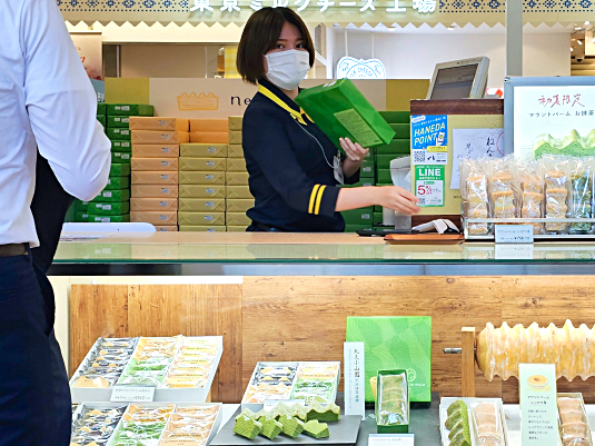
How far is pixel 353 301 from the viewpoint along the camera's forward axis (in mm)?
2858

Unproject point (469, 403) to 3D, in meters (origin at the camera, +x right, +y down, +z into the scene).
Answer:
(0.45, 0.47, 2.59)

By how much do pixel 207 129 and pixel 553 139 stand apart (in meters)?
5.23

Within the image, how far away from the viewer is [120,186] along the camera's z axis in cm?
753

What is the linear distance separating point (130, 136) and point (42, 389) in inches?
232

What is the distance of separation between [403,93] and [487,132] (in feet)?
16.4

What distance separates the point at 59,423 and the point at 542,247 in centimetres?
115

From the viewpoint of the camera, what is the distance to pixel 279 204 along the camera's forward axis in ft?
10.7

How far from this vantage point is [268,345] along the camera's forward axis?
289 centimetres

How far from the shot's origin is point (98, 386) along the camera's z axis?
2.67 m

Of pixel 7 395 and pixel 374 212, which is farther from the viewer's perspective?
pixel 374 212

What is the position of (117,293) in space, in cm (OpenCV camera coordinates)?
(-51, 20, 294)

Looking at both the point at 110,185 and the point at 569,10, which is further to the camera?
the point at 569,10

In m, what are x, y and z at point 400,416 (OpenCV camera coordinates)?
(0.25, 0.47, 2.41)

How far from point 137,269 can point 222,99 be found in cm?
589

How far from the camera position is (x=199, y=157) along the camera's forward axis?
752cm

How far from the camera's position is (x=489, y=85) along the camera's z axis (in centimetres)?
1092

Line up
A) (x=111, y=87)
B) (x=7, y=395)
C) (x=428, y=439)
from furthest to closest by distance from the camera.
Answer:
(x=111, y=87), (x=428, y=439), (x=7, y=395)

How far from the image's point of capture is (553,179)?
8.04 feet

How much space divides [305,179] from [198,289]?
0.51m

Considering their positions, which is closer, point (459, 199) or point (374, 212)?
point (459, 199)

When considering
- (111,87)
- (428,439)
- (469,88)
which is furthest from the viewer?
(111,87)

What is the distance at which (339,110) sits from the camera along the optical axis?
10.3ft
